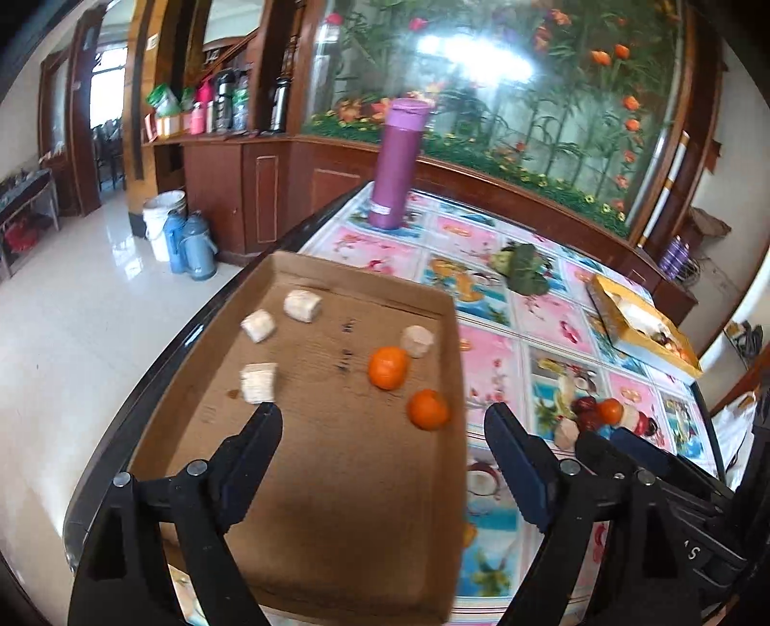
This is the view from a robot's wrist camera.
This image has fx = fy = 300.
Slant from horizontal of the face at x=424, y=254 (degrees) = 0
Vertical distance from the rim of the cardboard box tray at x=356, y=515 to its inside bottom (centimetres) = 3
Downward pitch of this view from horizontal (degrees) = 40
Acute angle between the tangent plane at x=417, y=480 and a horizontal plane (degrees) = 1
